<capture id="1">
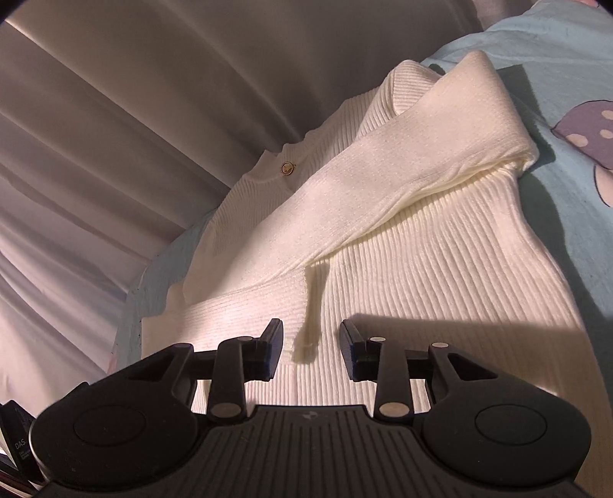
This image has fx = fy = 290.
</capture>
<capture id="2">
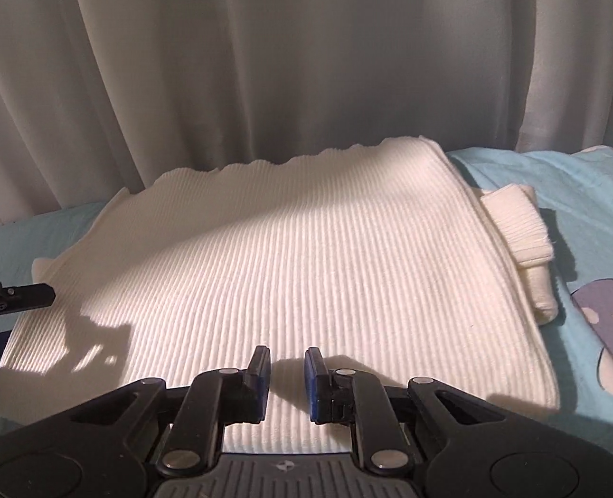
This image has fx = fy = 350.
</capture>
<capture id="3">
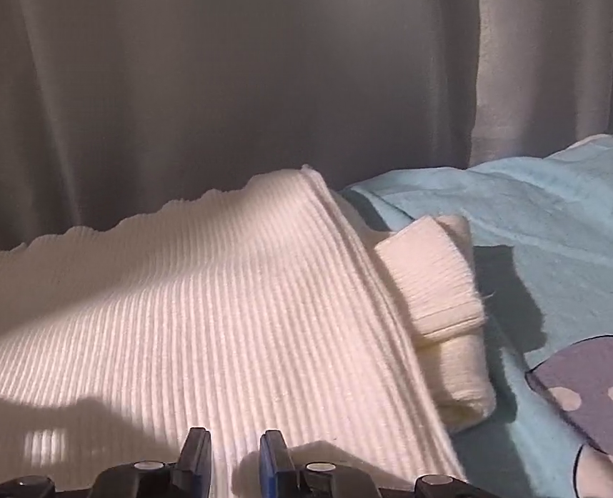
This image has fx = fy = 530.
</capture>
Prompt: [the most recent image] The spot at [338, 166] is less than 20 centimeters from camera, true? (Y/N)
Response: N

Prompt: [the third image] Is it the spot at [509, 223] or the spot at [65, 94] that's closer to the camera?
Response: The spot at [509, 223]

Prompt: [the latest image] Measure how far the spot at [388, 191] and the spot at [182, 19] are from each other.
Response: Approx. 19 centimeters

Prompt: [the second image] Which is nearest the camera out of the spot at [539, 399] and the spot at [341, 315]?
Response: The spot at [539, 399]

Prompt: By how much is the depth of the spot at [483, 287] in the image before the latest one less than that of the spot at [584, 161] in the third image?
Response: 15 centimeters

